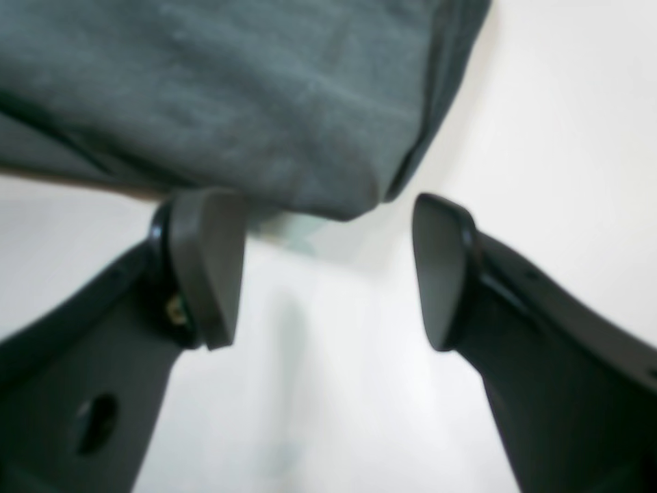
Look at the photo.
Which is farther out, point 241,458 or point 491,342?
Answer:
Between point 491,342 and point 241,458, the one that lies farther from the camera is point 241,458.
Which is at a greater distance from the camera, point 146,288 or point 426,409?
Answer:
Between point 146,288 and point 426,409, the one lying at greater depth is point 426,409.
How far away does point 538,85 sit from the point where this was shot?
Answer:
Seen from the camera, point 538,85 lies at a depth of 164mm.
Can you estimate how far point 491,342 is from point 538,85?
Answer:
The Euclidean distance from point 538,85 to point 491,342 measures 139mm.
